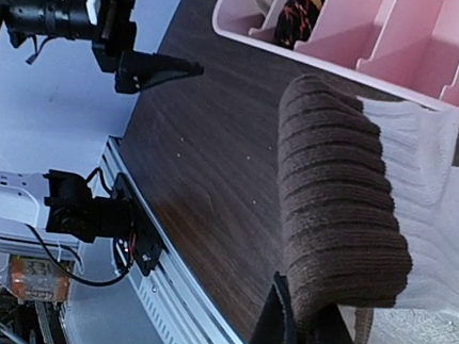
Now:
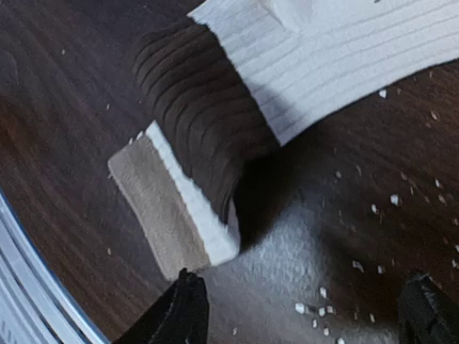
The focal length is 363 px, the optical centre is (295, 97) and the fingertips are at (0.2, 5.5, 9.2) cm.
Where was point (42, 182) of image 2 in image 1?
[217, 258]
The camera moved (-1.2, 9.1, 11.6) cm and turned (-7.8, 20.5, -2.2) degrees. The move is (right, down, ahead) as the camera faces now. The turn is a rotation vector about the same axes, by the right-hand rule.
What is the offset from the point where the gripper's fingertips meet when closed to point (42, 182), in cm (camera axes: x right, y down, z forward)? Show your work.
In image 1: (217, 258)
Lens distortion: too large to triangulate
Estimated depth ≈ 20.4 cm
Right of the camera ≈ -17.6 cm
Down from the camera ≈ 5.9 cm
From the fingertips = (right, down, depth) - fingertips = (-17.6, 5.9, 20.4) - (0.2, 5.5, 9.2) = (-17.8, 0.4, 11.2) cm
Between the fingers? no
